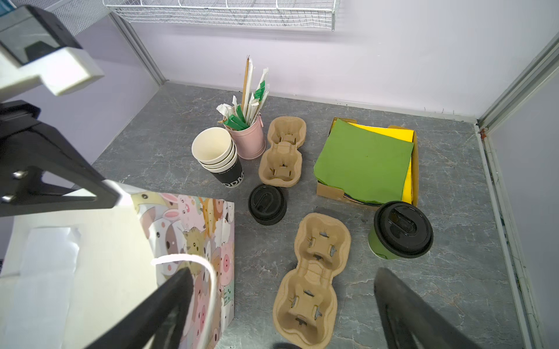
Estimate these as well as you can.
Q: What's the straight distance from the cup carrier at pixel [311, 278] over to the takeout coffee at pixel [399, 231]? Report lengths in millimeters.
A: 172 mm
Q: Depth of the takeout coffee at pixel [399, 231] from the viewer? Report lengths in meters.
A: 0.319 m
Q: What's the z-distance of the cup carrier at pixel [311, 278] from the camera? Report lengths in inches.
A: 14.4 in
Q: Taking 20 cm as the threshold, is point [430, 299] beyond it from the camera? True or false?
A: true
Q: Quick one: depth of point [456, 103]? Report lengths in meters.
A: 0.570 m
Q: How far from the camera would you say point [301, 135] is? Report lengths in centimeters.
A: 53.3 cm
